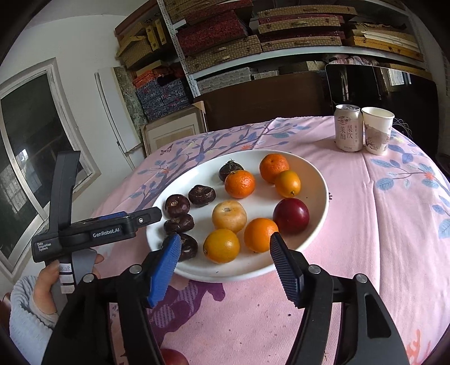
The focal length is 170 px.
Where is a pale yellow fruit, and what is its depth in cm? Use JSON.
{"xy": [229, 216], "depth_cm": 19.3}
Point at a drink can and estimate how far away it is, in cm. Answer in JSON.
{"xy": [348, 127], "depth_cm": 25.2}
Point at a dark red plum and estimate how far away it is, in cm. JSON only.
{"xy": [290, 215], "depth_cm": 16.7}
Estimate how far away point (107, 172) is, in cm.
113.8
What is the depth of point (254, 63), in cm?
92.4
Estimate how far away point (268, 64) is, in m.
0.937
